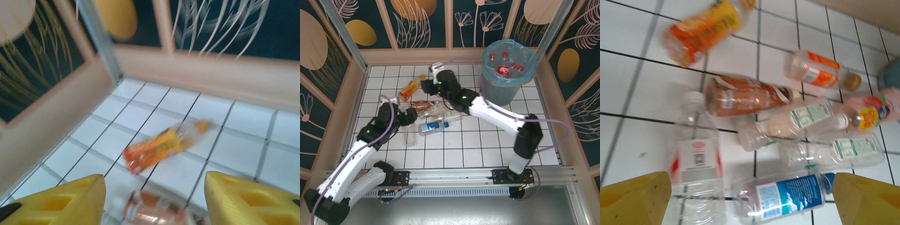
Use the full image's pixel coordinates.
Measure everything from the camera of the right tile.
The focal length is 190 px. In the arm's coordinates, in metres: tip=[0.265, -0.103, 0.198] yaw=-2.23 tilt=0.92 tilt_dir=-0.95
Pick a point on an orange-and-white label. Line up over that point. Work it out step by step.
Orange-and-white label: pixel (820, 72)
Going straight down, the gripper lands at: (703, 188)
Error right in the image: about 0.184 m
Error up in the image: about 0.198 m
Image right, in the arm's axes = (cos(yaw), sin(yaw)) = (cos(-2.23), sin(-2.23)) = (-0.612, -0.790)
Image up, in the arm's axes = (-sin(yaw), cos(yaw)) = (0.790, -0.612)
Move = error right * image right + error up * image up = 0.184 * (-0.612, -0.790) + 0.198 * (0.790, -0.612) = (0.044, -0.267) m
Goal = tip + move = (0.265, -0.103) + (0.044, -0.267) = (0.309, -0.370) m
Distance to move = sqrt(0.044^2 + (-0.267)^2) = 0.271 m
Already lined up (within 0.02 m)? 0.271 >= 0.02, so no
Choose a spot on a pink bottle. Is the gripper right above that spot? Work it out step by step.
Pink bottle: pixel (872, 110)
Going straight down, the gripper lands at: (703, 188)
Error right in the image: about 0.274 m
Error up in the image: about 0.130 m
Image right, in the arm's axes = (cos(yaw), sin(yaw)) = (cos(-2.23), sin(-2.23)) = (-0.612, -0.790)
Image up, in the arm's axes = (-sin(yaw), cos(yaw)) = (0.790, -0.612)
Move = error right * image right + error up * image up = 0.274 * (-0.612, -0.790) + 0.130 * (0.790, -0.612) = (-0.065, -0.296) m
Goal = tip + move = (0.265, -0.103) + (-0.065, -0.296) = (0.200, -0.399) m
Distance to move = sqrt((-0.065)^2 + (-0.296)^2) = 0.303 m
Lined up (within 0.02 m)? 0.303 >= 0.02, so no
